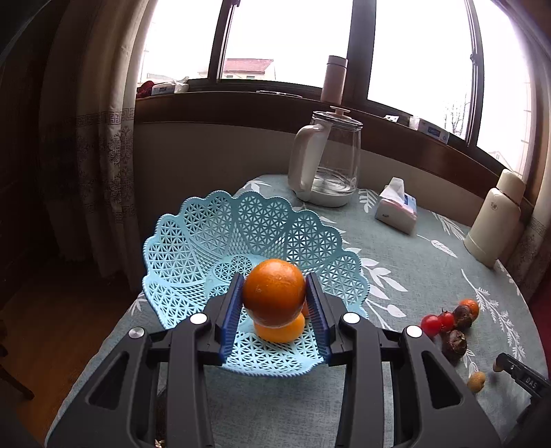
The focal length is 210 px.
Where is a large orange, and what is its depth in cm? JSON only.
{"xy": [274, 288], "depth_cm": 10.6}
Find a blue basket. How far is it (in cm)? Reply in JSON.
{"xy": [219, 235], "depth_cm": 25.5}
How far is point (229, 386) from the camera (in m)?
0.13
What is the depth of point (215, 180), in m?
0.72
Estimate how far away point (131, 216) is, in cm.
76.0
